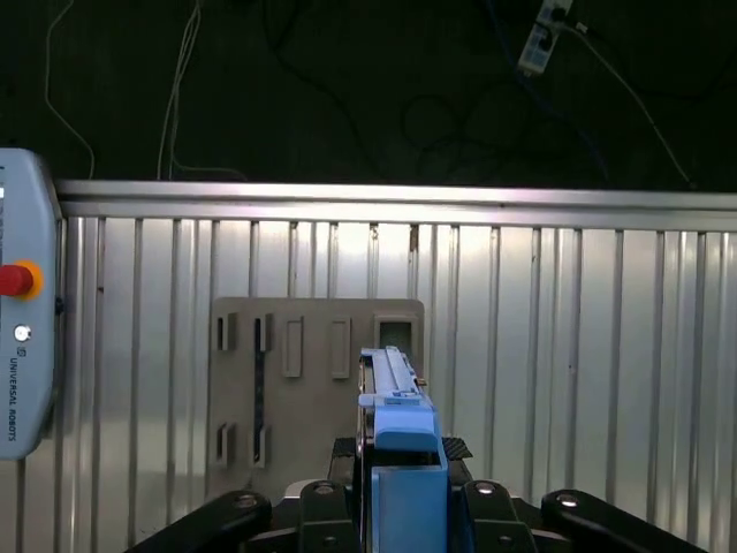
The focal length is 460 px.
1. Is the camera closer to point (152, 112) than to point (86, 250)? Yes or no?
No
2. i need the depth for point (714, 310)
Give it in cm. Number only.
43.8
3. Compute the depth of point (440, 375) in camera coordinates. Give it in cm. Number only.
44.9
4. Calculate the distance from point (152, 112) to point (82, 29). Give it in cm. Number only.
34.1
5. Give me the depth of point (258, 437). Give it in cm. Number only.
43.1
